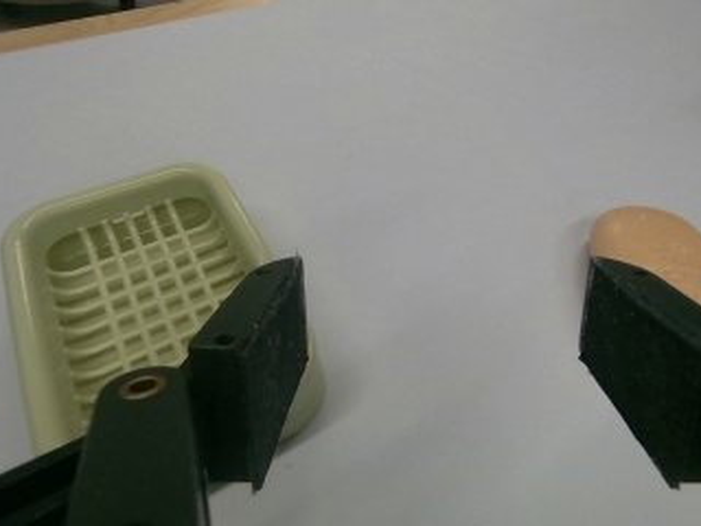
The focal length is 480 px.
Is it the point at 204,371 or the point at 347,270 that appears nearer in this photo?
the point at 204,371

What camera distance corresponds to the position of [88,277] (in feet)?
0.654

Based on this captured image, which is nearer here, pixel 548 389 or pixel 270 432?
pixel 270 432

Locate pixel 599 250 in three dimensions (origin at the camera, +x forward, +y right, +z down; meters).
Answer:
(0.205, 0.112, -0.005)

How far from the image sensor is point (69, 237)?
0.205 metres

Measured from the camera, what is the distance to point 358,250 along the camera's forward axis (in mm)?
226

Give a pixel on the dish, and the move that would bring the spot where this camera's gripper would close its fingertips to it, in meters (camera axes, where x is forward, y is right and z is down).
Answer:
(136, 286), offset (0.087, -0.105, 0.002)

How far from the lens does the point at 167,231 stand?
0.714ft

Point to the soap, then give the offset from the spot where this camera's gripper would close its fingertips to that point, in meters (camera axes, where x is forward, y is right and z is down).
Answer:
[673,264], offset (0.076, 0.117, -0.007)

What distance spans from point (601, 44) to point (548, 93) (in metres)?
0.093

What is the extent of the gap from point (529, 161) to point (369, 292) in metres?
0.131

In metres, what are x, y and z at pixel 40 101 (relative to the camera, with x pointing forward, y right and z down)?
(0.299, -0.183, -0.096)

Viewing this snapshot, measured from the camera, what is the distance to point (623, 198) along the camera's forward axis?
0.248 m

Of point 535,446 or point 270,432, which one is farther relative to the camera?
point 535,446

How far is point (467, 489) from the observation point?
6.29 inches

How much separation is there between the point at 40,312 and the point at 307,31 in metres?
0.274

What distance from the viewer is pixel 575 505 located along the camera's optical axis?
0.511 ft

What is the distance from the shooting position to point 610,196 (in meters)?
0.249

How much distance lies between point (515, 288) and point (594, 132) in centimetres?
14.0
